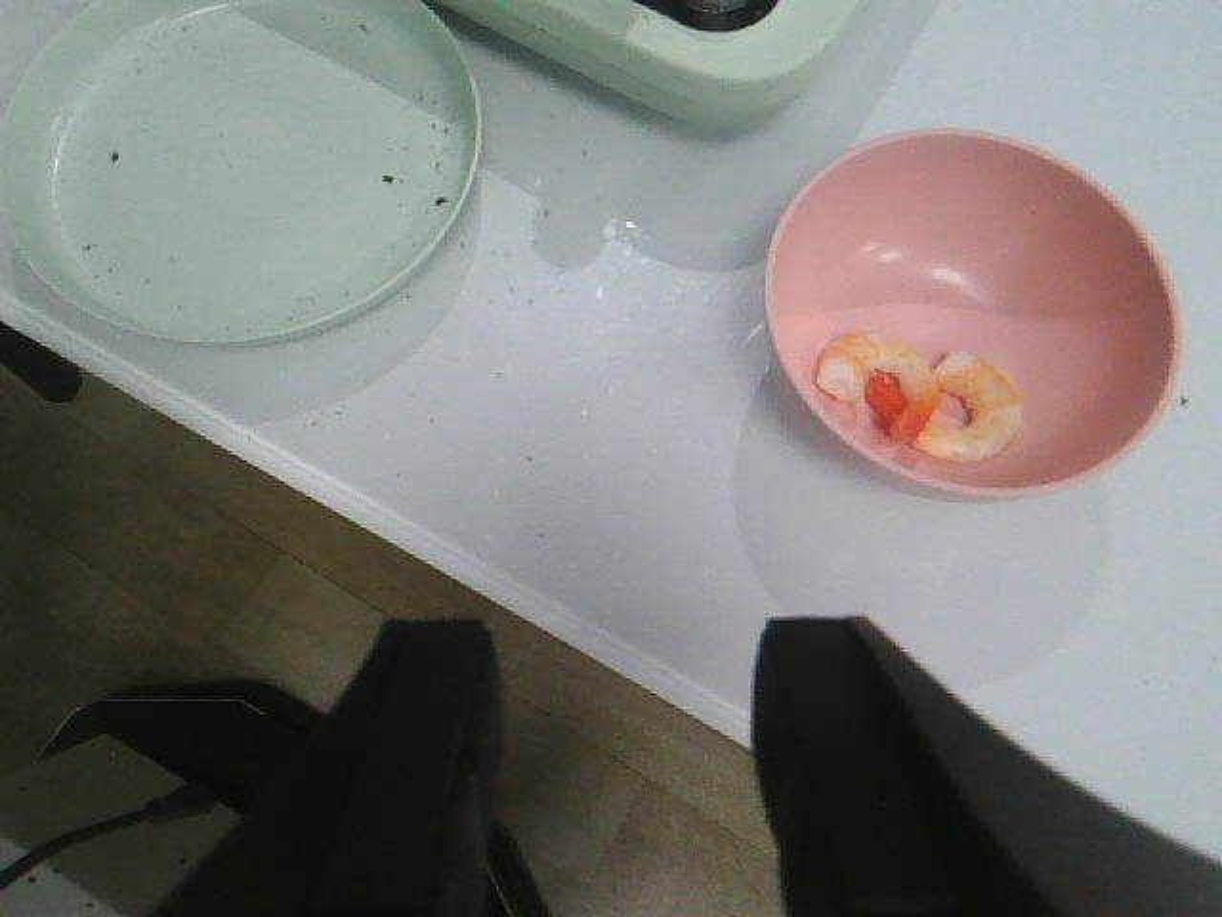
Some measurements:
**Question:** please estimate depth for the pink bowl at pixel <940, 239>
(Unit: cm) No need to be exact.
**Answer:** 36 cm.

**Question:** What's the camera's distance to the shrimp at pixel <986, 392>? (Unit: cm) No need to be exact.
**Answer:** 34 cm.

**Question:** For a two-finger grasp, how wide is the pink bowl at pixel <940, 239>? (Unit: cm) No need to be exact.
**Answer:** 13 cm.

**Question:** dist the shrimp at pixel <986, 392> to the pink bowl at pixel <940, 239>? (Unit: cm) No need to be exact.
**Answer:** 6 cm.

